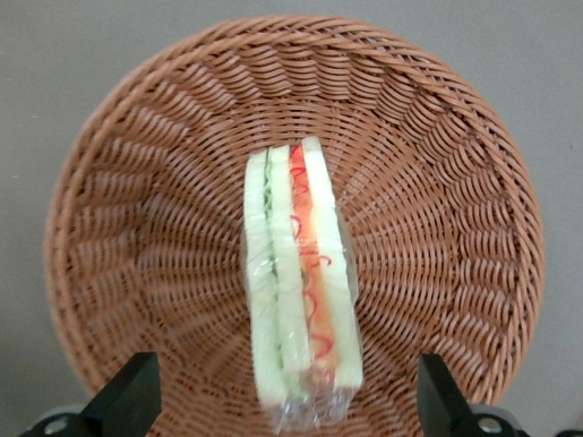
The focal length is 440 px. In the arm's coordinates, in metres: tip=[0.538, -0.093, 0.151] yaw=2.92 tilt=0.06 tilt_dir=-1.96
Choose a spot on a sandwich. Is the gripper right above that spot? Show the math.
Sandwich: at (297, 282)
Going straight down, the gripper lands at: (295, 332)
Gap right in the image ≈ 0.000 m
Gap up in the image ≈ 0.018 m
Image right, in the arm's axes = (cos(yaw), sin(yaw)) = (cos(2.92), sin(2.92)) = (-0.976, 0.220)
Image up, in the arm's axes = (-sin(yaw), cos(yaw)) = (-0.220, -0.976)
Move = gap right × image right + gap up × image up = 0.000 × (-0.976, 0.220) + 0.018 × (-0.220, -0.976) = (-0.004, -0.018) m
Goal = tip + move = (0.538, -0.093) + (-0.004, -0.018) = (0.534, -0.111) m
Length of the move = √((-0.004)² + (-0.018)²) = 0.018 m
Lined up (within 0.02 m)? 0.018 < 0.02, so yes
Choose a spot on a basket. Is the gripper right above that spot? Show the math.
Basket: at (129, 169)
Going straight down, the gripper lands at: (295, 332)
Gap right in the image ≈ -0.106 m
Gap up in the image ≈ 0.074 m
Image right, in the arm's axes = (cos(yaw), sin(yaw)) = (cos(2.92), sin(2.92)) = (-0.976, 0.220)
Image up, in the arm's axes = (-sin(yaw), cos(yaw)) = (-0.220, -0.976)
Move = gap right × image right + gap up × image up = -0.106 × (-0.976, 0.220) + 0.074 × (-0.220, -0.976) = (0.087, -0.096) m
Goal = tip + move = (0.538, -0.093) + (0.087, -0.096) = (0.625, -0.189) m
Length of the move = √(0.087² + (-0.096)²) = 0.130 m
Lined up (within 0.02 m)? 0.130 ≥ 0.02, so no
